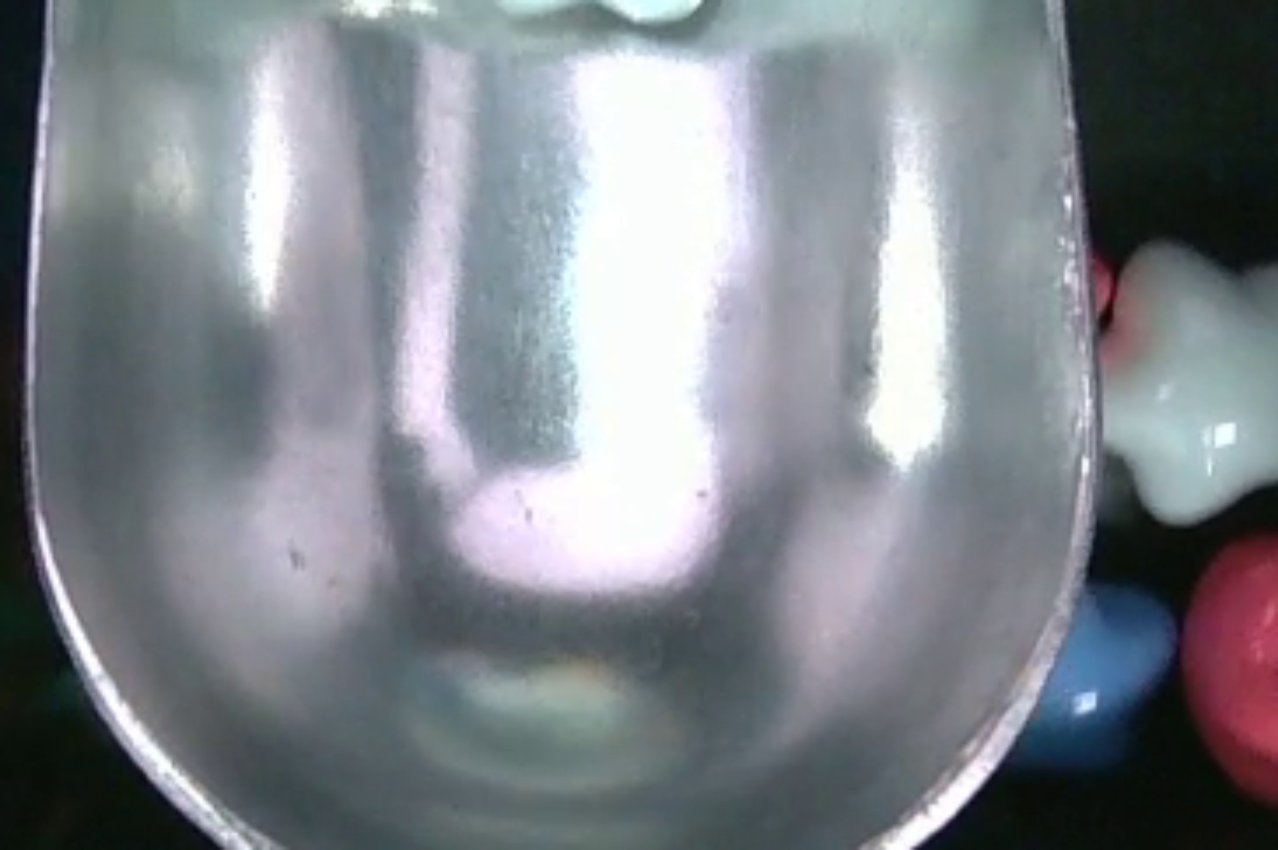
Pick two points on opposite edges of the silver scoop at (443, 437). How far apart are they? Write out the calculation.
True span ≈ 6.0 cm
Opposite edges: (30, 409), (1095, 482)
Span in the image = √((1095 − 30)² + (482 − 409)²) = 1067 px
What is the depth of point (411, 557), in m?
0.083
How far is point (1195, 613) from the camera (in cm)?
13.4
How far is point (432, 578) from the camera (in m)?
0.083
